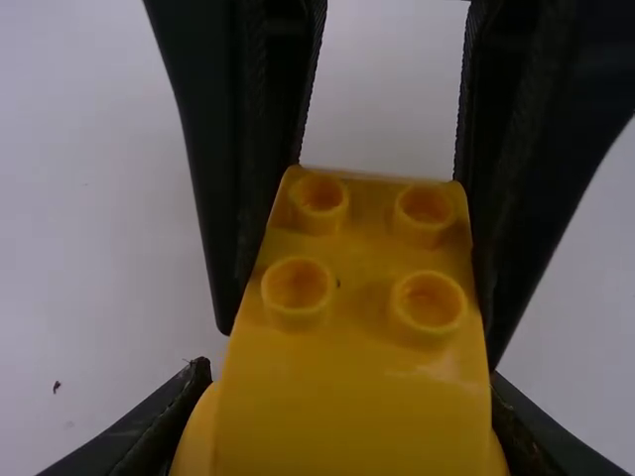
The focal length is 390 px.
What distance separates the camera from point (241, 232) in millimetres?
55

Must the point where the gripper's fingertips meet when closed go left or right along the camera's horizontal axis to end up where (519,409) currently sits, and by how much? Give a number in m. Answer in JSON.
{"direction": "right", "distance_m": 0.031}

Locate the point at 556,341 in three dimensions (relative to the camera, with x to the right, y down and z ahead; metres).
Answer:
(0.067, 0.029, 0.111)

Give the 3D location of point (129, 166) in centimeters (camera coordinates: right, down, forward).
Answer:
(-8.0, -3.1, 15.6)

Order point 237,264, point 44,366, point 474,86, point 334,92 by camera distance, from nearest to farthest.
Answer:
point 237,264, point 474,86, point 44,366, point 334,92

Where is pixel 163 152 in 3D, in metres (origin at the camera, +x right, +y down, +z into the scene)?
(-0.068, -0.038, 0.162)

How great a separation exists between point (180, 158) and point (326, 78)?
89 millimetres

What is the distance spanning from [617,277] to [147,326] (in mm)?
149

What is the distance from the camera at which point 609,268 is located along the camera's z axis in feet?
0.418

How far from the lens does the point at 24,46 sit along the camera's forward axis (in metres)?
0.220

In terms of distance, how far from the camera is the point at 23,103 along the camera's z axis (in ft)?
0.603

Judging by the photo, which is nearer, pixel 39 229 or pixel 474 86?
pixel 474 86

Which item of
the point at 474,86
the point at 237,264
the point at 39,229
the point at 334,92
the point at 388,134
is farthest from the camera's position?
the point at 334,92

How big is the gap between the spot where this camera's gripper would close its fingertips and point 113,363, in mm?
60

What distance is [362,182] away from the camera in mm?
65

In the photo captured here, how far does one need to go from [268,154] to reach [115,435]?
0.050 metres

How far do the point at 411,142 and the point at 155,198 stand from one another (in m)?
0.107

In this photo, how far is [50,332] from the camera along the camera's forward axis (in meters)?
0.111

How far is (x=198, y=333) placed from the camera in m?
0.112

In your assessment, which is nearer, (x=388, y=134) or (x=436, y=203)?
(x=436, y=203)

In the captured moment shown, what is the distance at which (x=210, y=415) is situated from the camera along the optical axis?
0.214 ft

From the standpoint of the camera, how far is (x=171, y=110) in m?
0.181

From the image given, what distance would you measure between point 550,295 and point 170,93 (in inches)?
7.34

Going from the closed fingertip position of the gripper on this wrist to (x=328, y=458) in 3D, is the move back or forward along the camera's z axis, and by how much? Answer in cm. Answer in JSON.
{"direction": "back", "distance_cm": 4.9}

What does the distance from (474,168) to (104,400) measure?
0.346ft

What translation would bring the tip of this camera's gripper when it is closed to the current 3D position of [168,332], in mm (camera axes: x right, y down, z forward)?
(-46, -8, 17)

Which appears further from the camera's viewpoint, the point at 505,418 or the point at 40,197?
the point at 40,197
